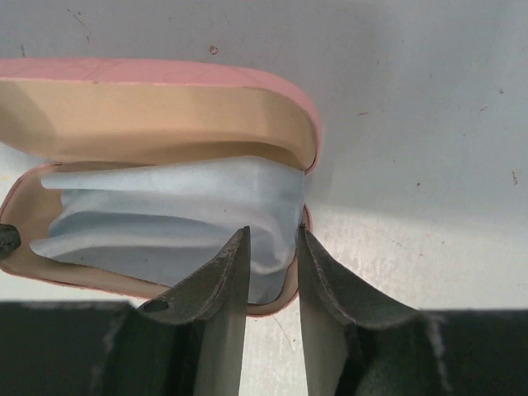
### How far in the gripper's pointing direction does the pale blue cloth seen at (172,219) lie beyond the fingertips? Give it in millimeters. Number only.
20

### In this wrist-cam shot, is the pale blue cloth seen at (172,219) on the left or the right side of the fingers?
left

